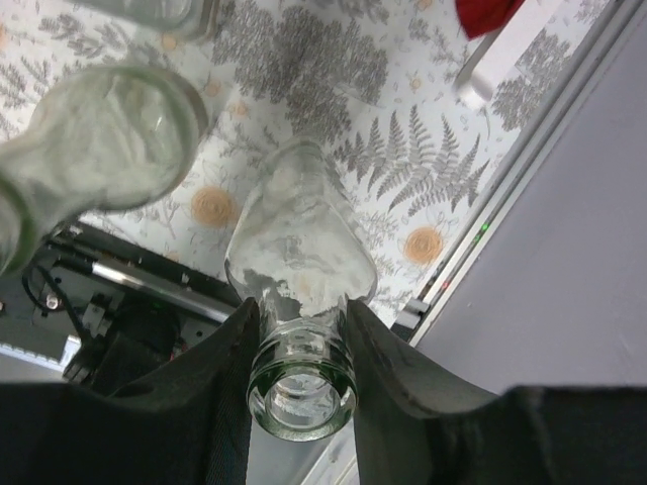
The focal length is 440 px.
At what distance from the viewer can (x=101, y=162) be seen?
0.614 ft

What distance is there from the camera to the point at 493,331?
0.466 meters

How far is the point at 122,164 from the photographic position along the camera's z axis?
0.200 metres

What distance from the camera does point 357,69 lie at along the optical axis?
386 millimetres

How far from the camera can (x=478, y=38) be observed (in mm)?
392

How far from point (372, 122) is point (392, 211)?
91 mm

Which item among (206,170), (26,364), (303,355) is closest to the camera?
(303,355)

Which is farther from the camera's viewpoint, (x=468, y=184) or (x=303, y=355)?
(x=468, y=184)

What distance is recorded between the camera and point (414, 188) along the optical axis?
0.437 m

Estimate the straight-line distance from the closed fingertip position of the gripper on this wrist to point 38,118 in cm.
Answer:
14.3

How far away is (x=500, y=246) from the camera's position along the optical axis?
506mm

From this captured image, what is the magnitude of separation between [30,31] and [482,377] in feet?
1.679

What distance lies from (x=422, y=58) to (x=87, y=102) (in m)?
0.293

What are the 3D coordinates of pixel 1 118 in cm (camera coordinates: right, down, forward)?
(-26.6, -10.3, 34.9)

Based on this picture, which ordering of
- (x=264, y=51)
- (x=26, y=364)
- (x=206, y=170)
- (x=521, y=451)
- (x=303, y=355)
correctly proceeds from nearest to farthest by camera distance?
(x=521, y=451), (x=303, y=355), (x=264, y=51), (x=206, y=170), (x=26, y=364)

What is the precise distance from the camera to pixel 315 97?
0.388 metres

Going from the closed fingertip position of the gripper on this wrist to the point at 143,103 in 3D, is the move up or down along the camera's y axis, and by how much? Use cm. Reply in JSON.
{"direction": "up", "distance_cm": 9.0}

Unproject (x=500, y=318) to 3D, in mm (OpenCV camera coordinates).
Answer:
(186, 80, 464)

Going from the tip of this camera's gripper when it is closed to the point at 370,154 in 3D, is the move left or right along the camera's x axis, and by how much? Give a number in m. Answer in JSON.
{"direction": "right", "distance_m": 0.050}

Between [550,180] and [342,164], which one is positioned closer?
[342,164]

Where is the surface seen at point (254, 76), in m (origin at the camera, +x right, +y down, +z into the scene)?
(-0.059, -0.142, 0.373)

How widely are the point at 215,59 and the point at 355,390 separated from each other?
0.340 meters

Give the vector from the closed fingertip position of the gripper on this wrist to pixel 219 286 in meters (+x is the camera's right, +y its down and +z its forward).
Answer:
(-0.100, 0.025, 0.297)

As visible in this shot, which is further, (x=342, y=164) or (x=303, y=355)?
(x=342, y=164)

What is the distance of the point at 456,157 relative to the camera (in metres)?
0.432

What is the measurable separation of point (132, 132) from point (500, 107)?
1.133ft

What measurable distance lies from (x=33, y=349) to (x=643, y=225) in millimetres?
572
